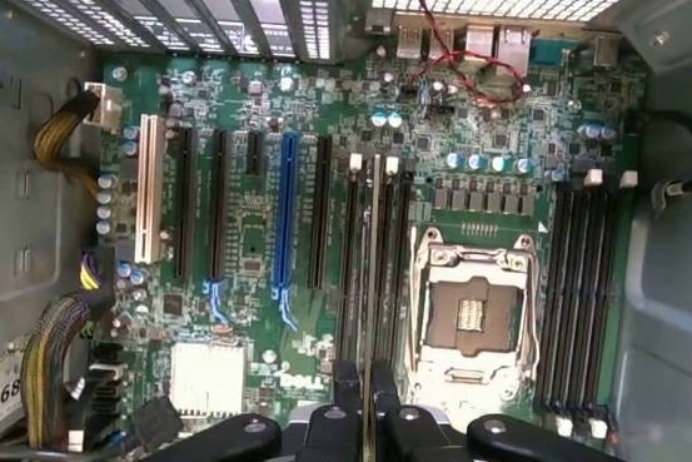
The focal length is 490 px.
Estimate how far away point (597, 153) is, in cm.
29.0
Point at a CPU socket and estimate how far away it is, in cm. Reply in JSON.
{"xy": [469, 311], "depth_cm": 29.7}
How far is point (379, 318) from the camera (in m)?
0.297
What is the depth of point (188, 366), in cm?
29.6
